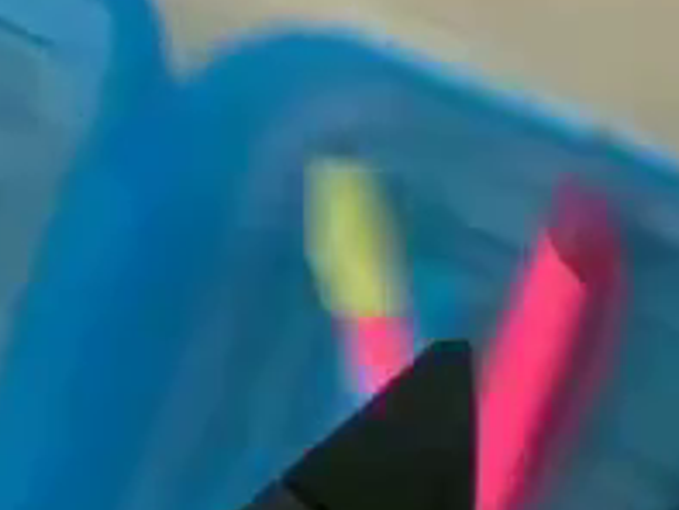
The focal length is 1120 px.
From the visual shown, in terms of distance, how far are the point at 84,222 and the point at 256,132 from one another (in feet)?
0.108

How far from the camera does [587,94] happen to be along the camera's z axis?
0.181 meters

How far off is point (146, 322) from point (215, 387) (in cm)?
1.7

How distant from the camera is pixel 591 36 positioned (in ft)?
0.593

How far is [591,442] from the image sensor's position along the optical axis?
0.179 metres

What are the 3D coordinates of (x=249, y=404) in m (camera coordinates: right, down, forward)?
(-0.015, 0.026, 0.200)

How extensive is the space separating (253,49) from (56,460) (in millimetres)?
80

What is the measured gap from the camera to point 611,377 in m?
0.178

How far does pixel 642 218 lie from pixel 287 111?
63 millimetres

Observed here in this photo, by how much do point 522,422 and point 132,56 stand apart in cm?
9.1

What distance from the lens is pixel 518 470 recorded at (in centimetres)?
17.9

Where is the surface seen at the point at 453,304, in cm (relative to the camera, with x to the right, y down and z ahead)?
(1.9, 0.8, 18.7)

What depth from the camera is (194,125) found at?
0.196 metres

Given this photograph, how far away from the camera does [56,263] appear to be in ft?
0.661

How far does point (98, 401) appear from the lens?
0.660ft

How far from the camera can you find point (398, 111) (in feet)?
0.621

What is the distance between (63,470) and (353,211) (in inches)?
2.72

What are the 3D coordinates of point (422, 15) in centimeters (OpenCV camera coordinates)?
(1.5, -4.1, 19.0)
